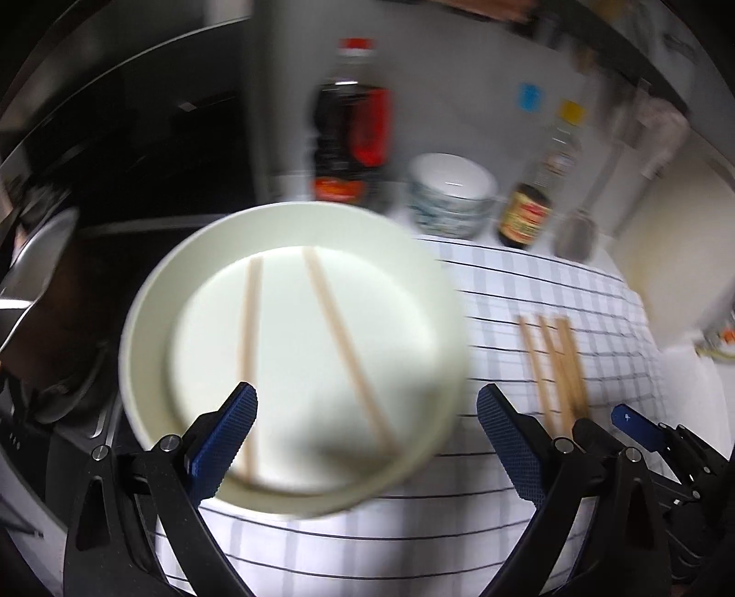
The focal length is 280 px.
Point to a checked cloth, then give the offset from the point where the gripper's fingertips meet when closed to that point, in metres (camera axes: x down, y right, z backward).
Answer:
(551, 284), offset (-0.069, 0.278, -0.229)

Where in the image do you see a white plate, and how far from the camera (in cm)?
(414, 294), 28.8 cm

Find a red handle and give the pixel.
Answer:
(354, 137)

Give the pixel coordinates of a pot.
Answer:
(32, 284)

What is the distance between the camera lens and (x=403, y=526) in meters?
0.180

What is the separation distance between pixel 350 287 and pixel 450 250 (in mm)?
153

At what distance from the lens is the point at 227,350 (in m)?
0.237

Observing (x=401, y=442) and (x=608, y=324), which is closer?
(x=401, y=442)

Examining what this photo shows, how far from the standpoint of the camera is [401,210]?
0.429 m

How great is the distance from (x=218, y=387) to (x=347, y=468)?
129 mm

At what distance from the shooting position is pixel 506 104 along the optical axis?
29.6cm

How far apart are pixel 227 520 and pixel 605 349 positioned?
0.509 m

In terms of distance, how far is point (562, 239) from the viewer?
0.388 m

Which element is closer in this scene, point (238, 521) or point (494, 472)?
point (238, 521)

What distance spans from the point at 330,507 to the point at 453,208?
1.088 ft

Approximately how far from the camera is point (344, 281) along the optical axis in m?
0.298

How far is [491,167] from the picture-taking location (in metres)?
0.390

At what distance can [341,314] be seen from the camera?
0.274 metres

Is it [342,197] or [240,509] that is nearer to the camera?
[240,509]

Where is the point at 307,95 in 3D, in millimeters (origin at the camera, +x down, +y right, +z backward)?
(-299, -85, -310)

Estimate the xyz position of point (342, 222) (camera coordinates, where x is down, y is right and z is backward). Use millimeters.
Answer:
(-92, -27, -297)
